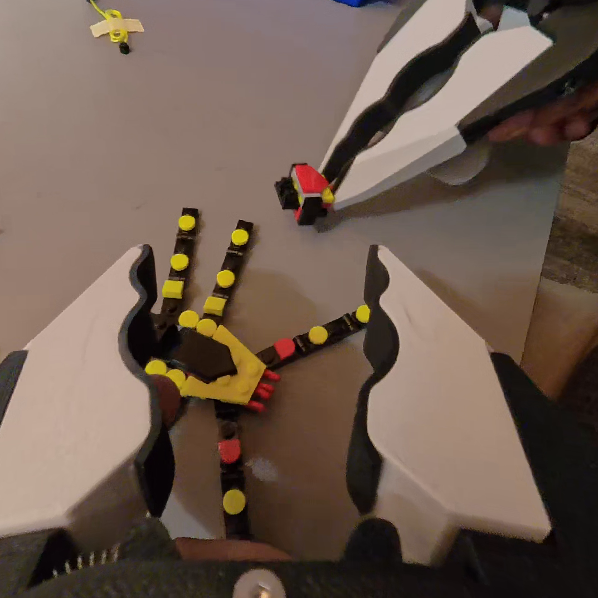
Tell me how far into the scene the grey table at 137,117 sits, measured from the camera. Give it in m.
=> Roughly 0.260 m.
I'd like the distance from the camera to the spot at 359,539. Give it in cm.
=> Roughly 6.1 cm.
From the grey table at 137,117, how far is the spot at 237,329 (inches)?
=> Around 6.0 in.
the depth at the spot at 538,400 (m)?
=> The camera is 0.084 m from the spot at 538,400.
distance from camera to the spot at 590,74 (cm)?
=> That's 16.6 cm.
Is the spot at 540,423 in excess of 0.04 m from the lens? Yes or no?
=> yes
